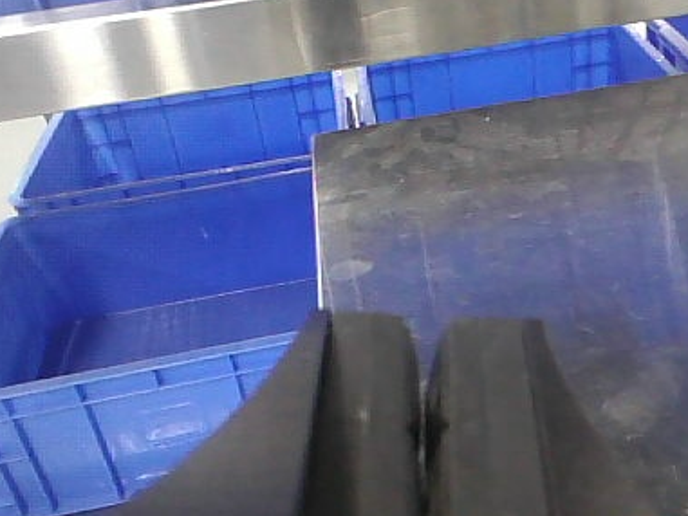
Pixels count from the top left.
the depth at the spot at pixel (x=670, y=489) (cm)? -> It's roughly 34cm from the lens.
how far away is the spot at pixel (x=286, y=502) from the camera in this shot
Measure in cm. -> It's about 8cm away.
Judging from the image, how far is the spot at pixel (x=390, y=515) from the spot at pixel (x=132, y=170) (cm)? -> Looks like 148cm.
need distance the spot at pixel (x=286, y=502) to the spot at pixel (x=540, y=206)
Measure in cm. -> 45cm or so.
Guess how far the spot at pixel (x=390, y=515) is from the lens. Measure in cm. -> It's 9cm away.
